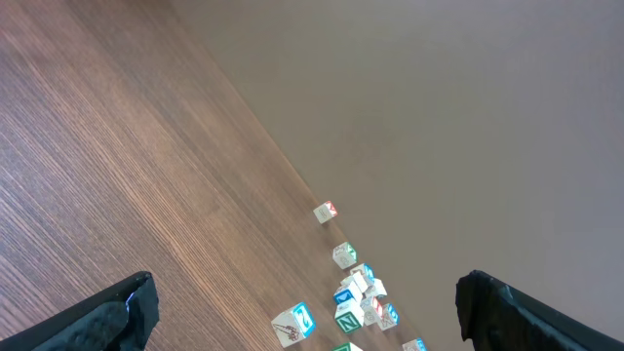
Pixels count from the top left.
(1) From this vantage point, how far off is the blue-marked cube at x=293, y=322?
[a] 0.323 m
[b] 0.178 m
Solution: a
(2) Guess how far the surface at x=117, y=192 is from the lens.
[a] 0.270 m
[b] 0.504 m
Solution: a
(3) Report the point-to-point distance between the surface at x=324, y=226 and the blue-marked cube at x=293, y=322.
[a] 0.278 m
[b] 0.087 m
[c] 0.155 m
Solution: a
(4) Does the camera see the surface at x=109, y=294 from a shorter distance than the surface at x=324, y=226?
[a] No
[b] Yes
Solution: b
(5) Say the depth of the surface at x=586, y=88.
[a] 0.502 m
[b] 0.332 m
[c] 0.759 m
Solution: a
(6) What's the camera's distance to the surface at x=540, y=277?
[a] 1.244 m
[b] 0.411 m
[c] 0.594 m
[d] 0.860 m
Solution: c
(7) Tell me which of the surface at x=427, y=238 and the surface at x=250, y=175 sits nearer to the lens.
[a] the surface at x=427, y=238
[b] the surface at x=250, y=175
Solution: b
